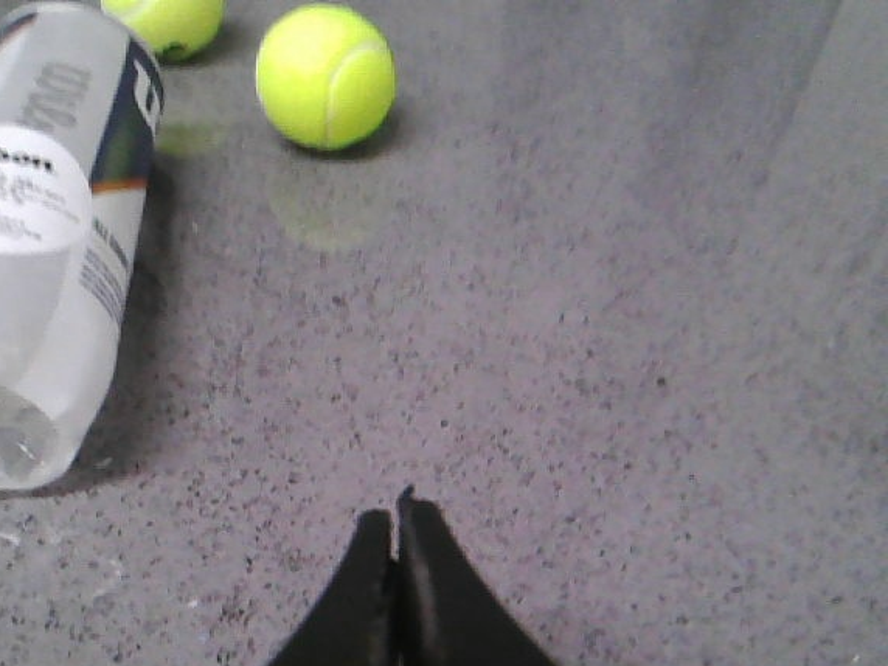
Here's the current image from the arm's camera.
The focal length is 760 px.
Q: How far are the tips of the gripper jaws from the yellow-green tennis ball at (323, 58), in meters?
A: 0.285 metres
